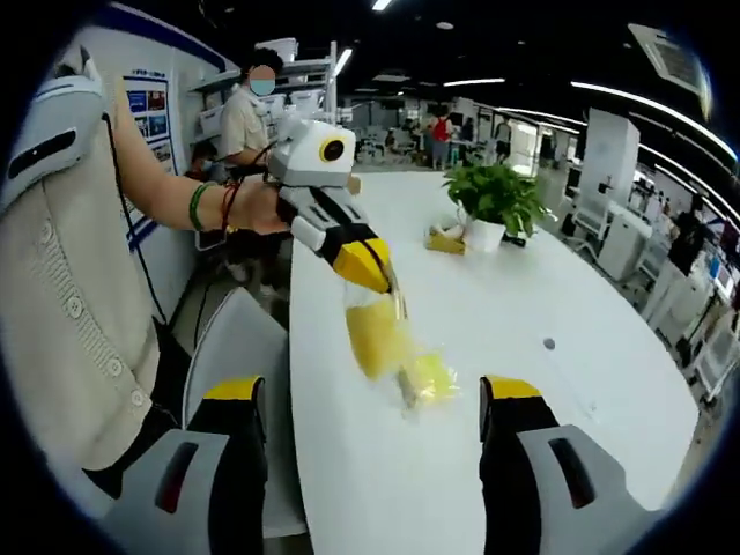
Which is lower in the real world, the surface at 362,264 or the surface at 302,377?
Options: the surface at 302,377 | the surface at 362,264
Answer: the surface at 302,377
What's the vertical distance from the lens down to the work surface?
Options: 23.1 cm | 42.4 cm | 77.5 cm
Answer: 42.4 cm
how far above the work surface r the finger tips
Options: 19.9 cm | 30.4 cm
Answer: 30.4 cm
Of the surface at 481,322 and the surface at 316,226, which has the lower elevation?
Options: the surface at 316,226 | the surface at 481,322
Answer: the surface at 481,322
